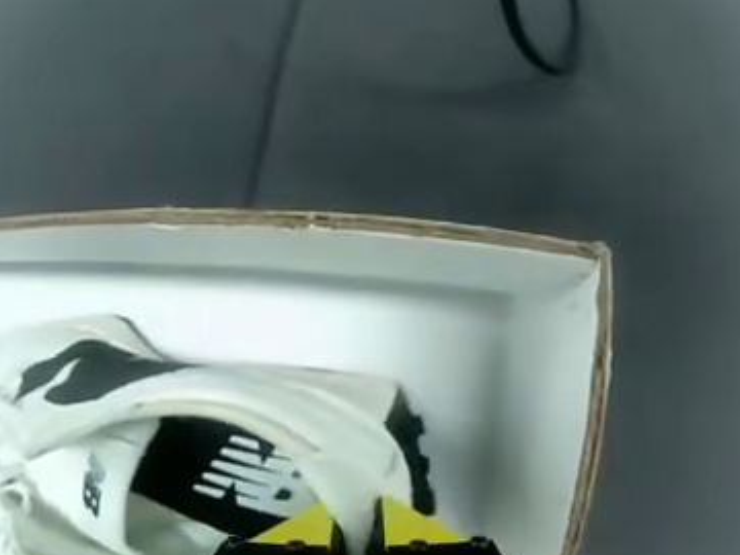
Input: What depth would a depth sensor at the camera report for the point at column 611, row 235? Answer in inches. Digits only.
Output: 8.5
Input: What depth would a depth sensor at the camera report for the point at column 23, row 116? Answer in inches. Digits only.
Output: 9.9
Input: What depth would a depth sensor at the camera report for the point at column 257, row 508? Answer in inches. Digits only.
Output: 5.7
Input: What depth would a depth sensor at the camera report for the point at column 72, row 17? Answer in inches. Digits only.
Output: 10.5
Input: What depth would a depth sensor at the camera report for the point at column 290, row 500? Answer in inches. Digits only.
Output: 5.7
